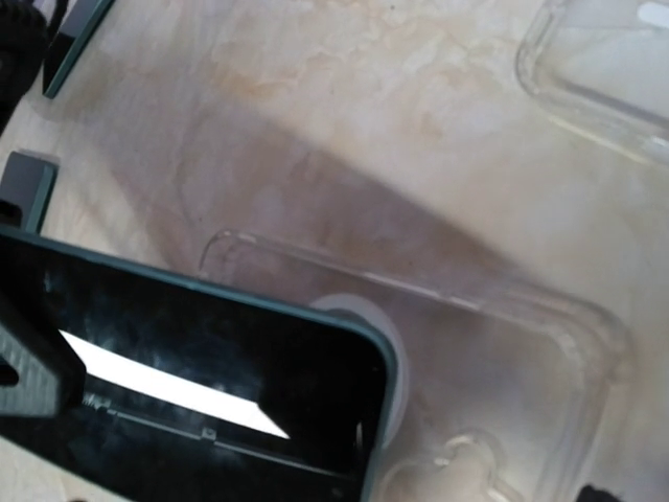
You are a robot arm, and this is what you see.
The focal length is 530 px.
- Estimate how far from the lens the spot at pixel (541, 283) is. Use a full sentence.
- Relative to the camera, the spot at pixel (541, 283) sits at a depth of 13.3 centimeters.
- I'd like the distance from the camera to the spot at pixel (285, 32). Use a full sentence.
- Relative to the camera, the spot at pixel (285, 32) sits at a depth of 22.7 centimeters.
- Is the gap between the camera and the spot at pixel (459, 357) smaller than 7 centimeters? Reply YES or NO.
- NO
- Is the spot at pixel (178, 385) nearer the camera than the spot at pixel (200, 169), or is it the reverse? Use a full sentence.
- In the depth comparison of the spot at pixel (178, 385) and the spot at pixel (200, 169), the closer one is the spot at pixel (178, 385).
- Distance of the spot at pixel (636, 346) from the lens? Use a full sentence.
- The photo places the spot at pixel (636, 346) at a depth of 11.5 centimeters.
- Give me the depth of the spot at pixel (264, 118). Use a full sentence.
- The estimated depth of the spot at pixel (264, 118) from the camera is 22.3 centimeters.
